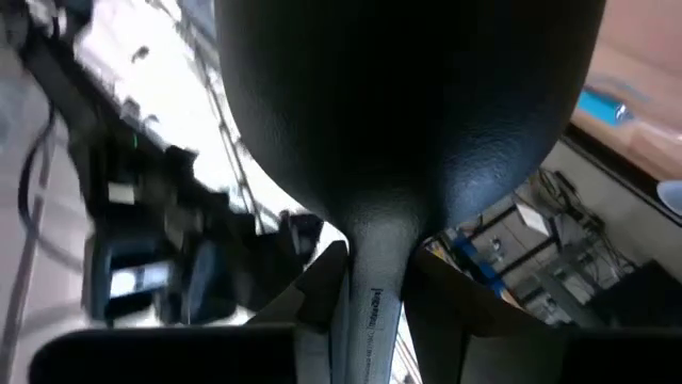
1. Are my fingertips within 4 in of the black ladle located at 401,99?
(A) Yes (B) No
(A)
